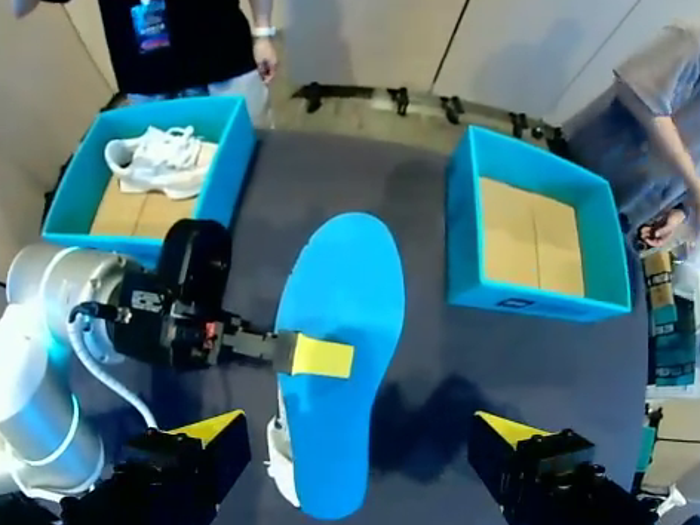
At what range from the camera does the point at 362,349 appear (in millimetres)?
205

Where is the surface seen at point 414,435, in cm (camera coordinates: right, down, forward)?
(10.8, 28.7, 45.8)

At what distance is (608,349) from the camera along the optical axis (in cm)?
53.5

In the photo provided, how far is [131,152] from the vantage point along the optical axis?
19.44 inches

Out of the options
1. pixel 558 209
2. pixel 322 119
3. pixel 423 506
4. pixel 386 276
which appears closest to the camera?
pixel 386 276

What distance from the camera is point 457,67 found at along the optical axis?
1413 millimetres

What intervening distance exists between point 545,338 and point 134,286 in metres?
0.66

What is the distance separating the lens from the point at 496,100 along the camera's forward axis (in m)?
1.62

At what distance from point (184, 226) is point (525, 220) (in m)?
0.65

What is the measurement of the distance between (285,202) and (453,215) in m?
0.31

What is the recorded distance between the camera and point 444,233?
0.58 m

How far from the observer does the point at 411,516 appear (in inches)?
15.94

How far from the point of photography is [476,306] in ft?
1.71

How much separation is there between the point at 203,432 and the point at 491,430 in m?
0.09

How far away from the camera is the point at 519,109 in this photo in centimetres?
164.6

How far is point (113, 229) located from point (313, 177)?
1.469 feet

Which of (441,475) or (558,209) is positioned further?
(558,209)

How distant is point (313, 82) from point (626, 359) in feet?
6.21

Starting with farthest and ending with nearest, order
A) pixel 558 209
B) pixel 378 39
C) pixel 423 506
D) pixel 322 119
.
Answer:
pixel 322 119 → pixel 378 39 → pixel 558 209 → pixel 423 506

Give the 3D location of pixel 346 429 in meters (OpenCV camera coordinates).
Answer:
(-0.003, 0.117, 0.197)

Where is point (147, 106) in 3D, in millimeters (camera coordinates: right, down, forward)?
(-405, -331, 476)

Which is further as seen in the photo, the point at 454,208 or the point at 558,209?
the point at 558,209

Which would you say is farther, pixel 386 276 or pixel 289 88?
pixel 289 88
